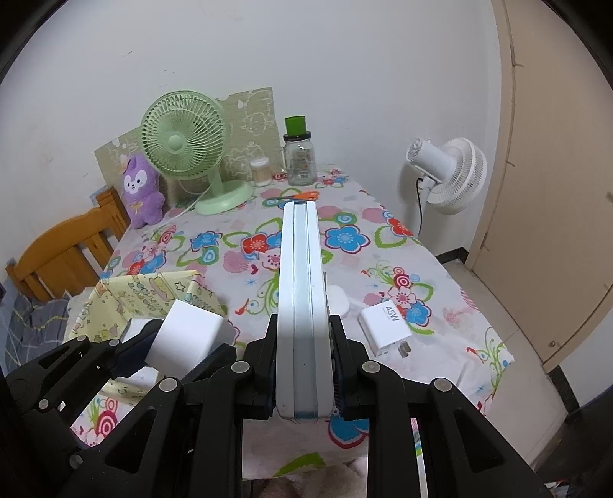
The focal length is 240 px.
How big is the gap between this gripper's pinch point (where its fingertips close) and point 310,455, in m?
0.16

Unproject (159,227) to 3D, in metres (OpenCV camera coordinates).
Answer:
(-0.392, -0.095, 0.546)

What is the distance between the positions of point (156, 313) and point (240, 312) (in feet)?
0.43

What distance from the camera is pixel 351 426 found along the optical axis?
0.631 feet

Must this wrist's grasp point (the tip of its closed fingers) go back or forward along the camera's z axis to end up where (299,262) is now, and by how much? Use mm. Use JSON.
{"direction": "back", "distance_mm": 19}

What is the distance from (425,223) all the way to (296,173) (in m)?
0.74

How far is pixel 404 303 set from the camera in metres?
0.30

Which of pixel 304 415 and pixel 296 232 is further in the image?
pixel 296 232

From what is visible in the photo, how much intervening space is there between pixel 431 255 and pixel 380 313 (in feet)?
0.57

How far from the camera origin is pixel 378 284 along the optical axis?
33.0cm

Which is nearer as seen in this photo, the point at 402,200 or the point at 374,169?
the point at 374,169

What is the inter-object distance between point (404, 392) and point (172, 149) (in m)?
0.53

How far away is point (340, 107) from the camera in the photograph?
0.61m

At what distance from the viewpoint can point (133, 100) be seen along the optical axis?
1.378 feet

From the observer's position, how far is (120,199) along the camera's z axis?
1.924 ft

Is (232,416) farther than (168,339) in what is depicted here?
No

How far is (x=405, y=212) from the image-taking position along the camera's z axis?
3.089 feet

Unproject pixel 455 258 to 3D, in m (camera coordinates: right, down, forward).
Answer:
(0.958, -0.028, 1.275)

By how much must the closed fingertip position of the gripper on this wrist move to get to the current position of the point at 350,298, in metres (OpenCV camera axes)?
(0.062, 0.013, 0.188)

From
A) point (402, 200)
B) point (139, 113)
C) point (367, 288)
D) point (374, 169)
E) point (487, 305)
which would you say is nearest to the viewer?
point (367, 288)

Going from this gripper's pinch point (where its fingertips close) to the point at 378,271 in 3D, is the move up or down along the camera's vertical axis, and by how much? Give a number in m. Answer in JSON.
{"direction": "up", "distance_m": 0.023}

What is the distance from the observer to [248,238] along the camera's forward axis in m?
0.46

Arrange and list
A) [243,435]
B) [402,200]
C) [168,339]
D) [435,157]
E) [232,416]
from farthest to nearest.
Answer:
1. [402,200]
2. [435,157]
3. [243,435]
4. [168,339]
5. [232,416]

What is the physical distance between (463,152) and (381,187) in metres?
0.35

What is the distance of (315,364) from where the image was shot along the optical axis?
77 mm

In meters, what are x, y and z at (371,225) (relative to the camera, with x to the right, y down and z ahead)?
(0.128, -0.071, 0.439)

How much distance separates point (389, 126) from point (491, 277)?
1043 mm
